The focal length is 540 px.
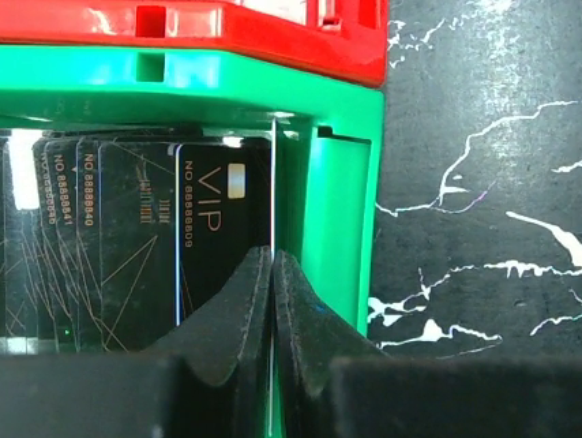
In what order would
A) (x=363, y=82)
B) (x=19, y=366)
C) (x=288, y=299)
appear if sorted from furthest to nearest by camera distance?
(x=363, y=82)
(x=288, y=299)
(x=19, y=366)

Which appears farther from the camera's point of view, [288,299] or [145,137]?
[145,137]

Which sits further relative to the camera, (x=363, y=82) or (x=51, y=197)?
(x=51, y=197)

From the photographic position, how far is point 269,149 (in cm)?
18.0

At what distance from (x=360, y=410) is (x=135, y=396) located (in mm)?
14

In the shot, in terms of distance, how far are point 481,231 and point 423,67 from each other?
62 millimetres

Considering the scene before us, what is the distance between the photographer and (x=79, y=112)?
15.9 cm

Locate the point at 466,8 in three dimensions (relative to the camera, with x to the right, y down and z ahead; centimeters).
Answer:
(6.2, -7.4, 18.7)

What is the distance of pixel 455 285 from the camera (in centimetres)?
19.5

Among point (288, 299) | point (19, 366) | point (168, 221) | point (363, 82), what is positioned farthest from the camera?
point (168, 221)

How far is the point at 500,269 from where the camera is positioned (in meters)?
0.19

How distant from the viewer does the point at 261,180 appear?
0.18 m

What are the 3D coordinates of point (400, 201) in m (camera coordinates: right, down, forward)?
(0.039, -0.007, 0.194)

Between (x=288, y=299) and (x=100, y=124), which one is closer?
(x=288, y=299)

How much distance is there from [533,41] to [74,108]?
15.5cm

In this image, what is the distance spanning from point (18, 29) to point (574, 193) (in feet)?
0.59

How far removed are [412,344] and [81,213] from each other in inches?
5.05

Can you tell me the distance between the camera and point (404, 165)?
0.19 meters

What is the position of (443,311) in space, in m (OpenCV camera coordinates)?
(0.055, 0.034, 0.196)

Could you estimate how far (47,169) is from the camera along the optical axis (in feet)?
0.62

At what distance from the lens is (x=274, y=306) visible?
106mm

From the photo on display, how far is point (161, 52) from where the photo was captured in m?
0.12

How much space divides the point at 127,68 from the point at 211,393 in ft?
0.31
